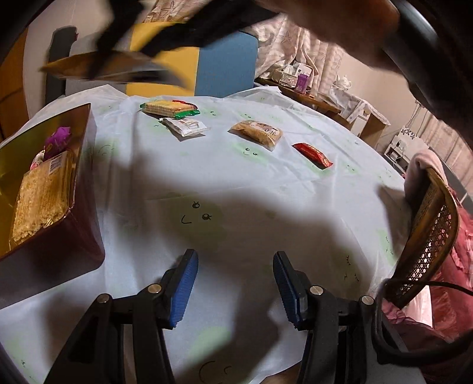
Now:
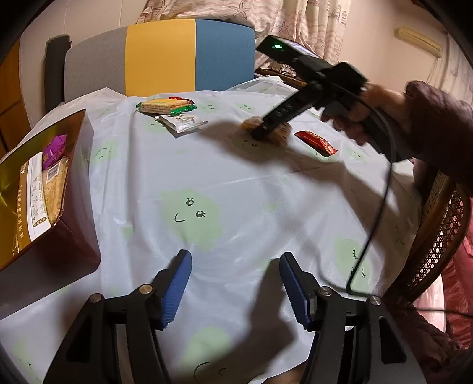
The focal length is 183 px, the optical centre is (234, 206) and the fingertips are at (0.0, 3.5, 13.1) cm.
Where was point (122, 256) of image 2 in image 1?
[126, 255]
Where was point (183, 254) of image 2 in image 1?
[190, 254]
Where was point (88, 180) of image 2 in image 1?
[91, 175]
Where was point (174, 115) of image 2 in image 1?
[178, 119]
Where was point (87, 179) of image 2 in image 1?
[91, 175]
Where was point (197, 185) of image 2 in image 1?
[201, 189]
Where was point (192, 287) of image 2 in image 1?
[198, 287]
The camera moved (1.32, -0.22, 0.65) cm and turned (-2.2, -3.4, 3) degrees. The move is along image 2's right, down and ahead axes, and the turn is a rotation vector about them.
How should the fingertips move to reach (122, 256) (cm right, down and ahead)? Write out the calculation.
Match in image 1: (126, 255)
Lens distortion: too large to triangulate
Depth by eye ≈ 11.8 cm
Right of the camera ≈ -8.7 cm
Down from the camera ≈ 3.9 cm
From the fingertips = (right, down, depth) - fingertips = (-8.7, 3.9, 11.8) - (0.0, 3.5, 13.1) = (-8.7, 0.4, -1.3) cm
Between the fingers? no
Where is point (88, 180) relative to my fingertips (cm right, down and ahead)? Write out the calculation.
Match in image 1: (91, 175)
Lens distortion: too large to triangulate
Depth by eye ≈ 15.1 cm
Right of the camera ≈ -16.0 cm
Down from the camera ≈ -2.9 cm
From the fingertips = (right, down, depth) - fingertips = (-16.0, -2.9, 15.1) - (0.0, 3.5, 13.1) = (-16.0, -6.4, 2.0) cm
Between the fingers? no
